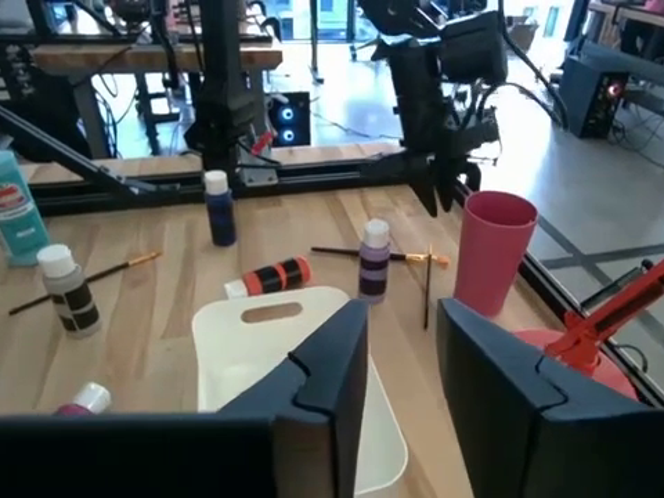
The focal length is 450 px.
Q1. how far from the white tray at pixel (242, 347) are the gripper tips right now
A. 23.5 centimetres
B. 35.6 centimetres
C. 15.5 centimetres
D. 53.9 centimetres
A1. B

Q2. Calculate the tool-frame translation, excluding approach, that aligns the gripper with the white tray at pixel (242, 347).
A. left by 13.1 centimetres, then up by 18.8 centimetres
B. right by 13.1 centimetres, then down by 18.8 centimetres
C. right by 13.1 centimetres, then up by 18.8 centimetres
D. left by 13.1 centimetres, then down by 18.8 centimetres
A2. D

